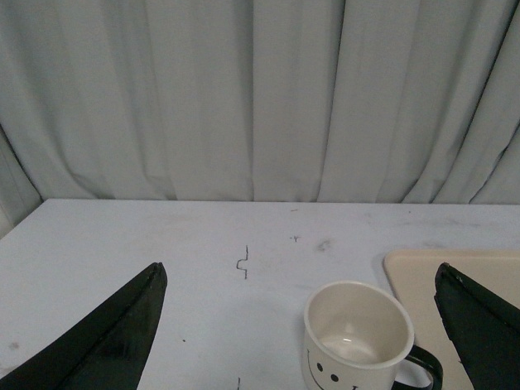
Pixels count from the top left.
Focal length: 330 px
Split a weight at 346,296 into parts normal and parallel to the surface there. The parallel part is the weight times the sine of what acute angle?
90 degrees
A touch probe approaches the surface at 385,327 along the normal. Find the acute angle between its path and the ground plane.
1 degree
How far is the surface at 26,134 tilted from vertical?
8 degrees
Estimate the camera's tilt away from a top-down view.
59 degrees
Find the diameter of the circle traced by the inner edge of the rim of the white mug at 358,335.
87 mm
